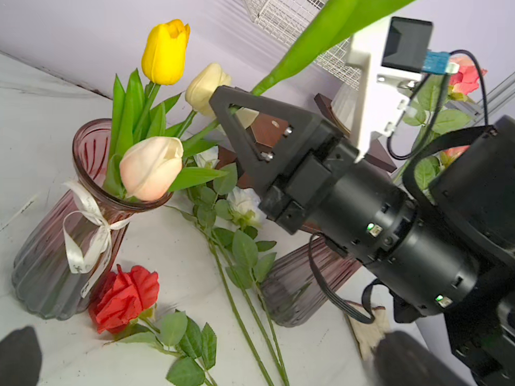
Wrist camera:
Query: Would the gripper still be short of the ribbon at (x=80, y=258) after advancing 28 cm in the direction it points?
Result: No
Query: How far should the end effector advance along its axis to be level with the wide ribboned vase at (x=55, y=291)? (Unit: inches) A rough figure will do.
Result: 8 in
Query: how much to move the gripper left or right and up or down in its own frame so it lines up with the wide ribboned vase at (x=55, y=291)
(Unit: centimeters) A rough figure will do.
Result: 16 cm to the left / 20 cm down
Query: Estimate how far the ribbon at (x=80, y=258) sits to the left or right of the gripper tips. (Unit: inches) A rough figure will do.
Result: 4 in to the left
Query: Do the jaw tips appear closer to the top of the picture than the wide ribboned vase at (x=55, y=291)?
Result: No
